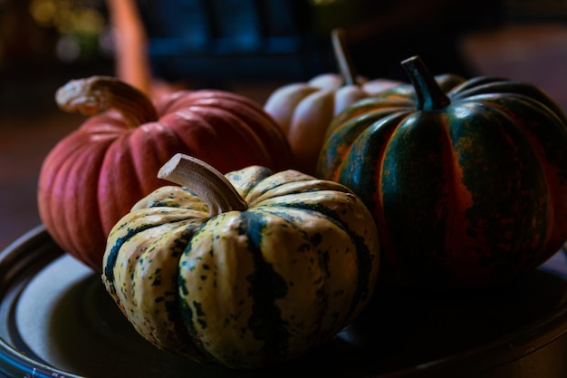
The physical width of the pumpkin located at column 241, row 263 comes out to 109 mm.
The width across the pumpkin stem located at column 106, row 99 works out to 17 mm.
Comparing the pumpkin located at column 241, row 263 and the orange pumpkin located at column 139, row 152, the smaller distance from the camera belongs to the pumpkin.
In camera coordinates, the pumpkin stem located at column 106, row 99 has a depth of 561 mm.
